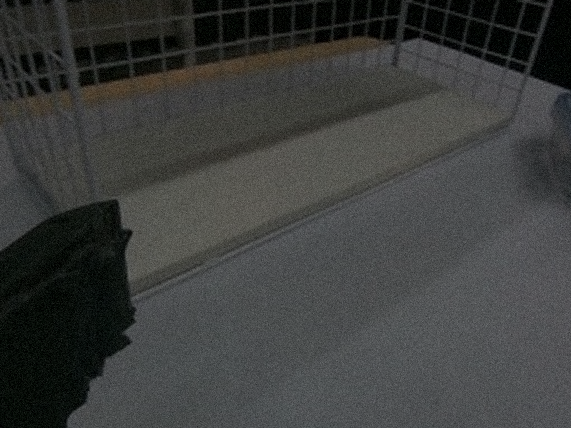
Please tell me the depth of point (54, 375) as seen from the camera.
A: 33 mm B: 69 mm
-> B
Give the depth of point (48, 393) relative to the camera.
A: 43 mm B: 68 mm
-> B
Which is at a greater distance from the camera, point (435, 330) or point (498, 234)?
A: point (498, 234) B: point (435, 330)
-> A
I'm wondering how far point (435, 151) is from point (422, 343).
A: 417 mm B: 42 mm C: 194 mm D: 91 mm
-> C
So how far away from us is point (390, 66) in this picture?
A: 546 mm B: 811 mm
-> A
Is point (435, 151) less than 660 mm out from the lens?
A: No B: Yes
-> B
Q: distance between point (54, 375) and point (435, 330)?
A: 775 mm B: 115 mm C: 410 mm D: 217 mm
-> D
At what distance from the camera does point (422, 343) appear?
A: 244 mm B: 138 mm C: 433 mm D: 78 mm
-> A
